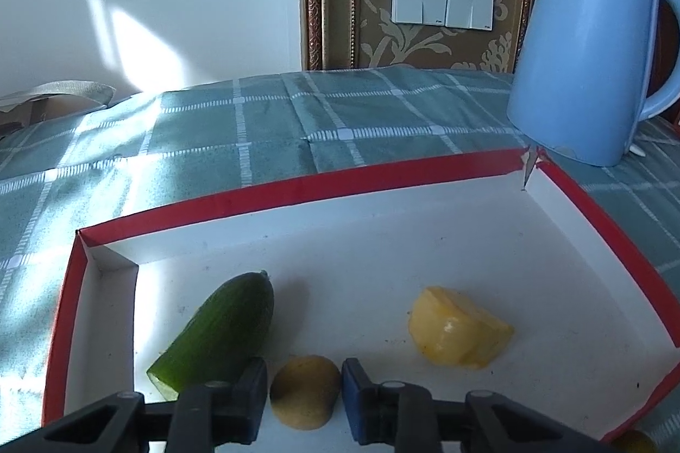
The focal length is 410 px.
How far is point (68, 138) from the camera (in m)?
0.370
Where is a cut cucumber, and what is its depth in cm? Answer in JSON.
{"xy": [226, 331], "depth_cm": 16.0}
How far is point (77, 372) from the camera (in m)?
0.169
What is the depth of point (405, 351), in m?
0.186
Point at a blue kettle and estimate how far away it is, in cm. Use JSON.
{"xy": [579, 99], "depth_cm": 29.9}
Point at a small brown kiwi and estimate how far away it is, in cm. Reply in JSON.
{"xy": [304, 390], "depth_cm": 14.1}
